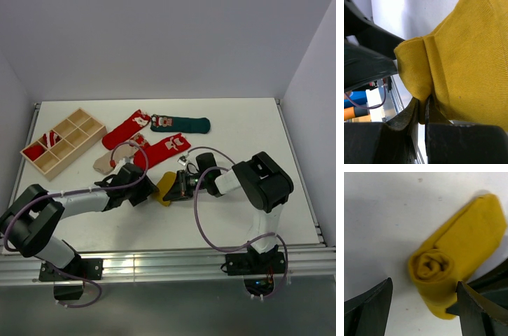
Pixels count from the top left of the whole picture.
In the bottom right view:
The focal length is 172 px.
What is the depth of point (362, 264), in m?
0.13
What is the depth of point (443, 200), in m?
0.16
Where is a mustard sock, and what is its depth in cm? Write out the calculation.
Location: (467, 240)
Edges: (423, 301), (490, 193)
Span in the image = √((490 − 423)² + (301 − 193)²) = 127 px
Real span ≈ 13.4 cm
Distance from the camera = focal length × real span ÷ span in the image = 172 × 13.4 ÷ 127 = 18.1 cm
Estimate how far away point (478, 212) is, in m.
0.18
